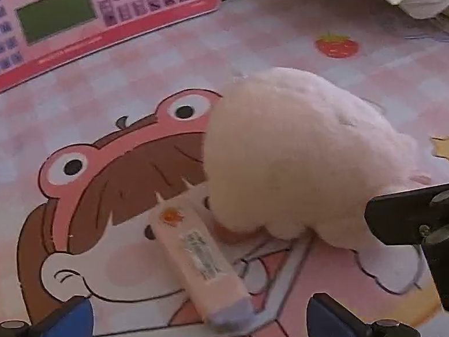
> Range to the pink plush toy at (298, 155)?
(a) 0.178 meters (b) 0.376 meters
(a) 0.178 meters
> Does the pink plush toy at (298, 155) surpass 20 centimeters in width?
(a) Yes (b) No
(b) No
